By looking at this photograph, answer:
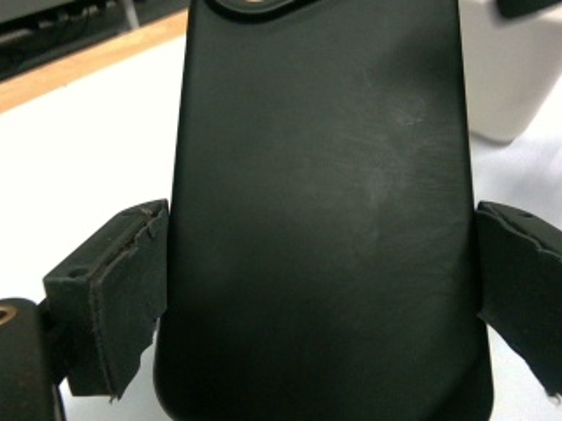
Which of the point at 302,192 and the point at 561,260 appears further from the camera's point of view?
the point at 302,192

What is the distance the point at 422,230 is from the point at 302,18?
5.9 cm

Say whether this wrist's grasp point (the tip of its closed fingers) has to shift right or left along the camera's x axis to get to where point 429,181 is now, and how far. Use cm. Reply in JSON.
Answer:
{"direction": "right", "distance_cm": 2.4}

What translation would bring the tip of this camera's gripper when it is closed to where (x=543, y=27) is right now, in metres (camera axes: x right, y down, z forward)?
(0.142, -0.115, 0.106)

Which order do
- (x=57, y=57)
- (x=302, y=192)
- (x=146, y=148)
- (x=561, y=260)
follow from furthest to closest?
(x=57, y=57)
(x=146, y=148)
(x=302, y=192)
(x=561, y=260)

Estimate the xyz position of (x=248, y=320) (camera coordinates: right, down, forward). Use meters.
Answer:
(-0.007, 0.024, 0.083)

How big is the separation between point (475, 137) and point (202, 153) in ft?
0.881

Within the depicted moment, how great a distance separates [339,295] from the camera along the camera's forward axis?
3.27 inches

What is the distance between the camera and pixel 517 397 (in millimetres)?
171

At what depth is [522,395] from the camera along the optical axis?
171 mm

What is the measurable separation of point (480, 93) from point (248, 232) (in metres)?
0.250

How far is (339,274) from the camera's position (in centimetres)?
8.4

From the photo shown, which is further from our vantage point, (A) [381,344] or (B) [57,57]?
(B) [57,57]

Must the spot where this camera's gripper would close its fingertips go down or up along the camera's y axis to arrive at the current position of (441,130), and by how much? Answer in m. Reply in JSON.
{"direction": "up", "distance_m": 0.027}

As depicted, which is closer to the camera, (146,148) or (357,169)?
(357,169)

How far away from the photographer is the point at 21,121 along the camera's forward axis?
316mm

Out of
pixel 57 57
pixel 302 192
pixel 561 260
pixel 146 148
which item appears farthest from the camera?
pixel 57 57

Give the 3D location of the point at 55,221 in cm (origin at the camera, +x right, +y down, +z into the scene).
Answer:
(-14.4, 0.7, 24.3)

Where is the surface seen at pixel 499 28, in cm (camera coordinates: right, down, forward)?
(13.6, -11.3, 23.4)

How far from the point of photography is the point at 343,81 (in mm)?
92

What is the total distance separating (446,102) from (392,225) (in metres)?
0.034

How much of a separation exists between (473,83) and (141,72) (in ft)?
0.949

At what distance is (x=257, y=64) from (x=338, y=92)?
20 millimetres

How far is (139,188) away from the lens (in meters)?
0.262

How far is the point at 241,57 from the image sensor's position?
0.301 ft

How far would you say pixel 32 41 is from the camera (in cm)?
175.6

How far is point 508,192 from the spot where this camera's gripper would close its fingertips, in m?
0.202
